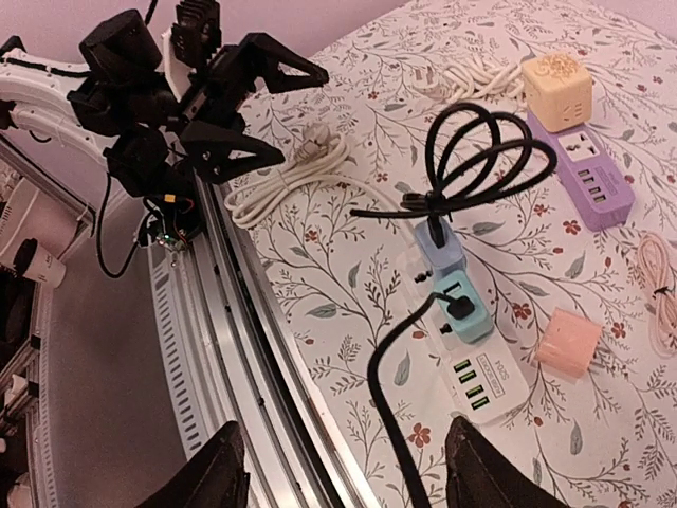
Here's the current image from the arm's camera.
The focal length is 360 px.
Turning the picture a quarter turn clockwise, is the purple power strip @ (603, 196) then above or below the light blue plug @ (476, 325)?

below

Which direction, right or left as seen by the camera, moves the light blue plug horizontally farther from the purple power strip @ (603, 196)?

left

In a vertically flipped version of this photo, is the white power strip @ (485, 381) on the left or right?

right

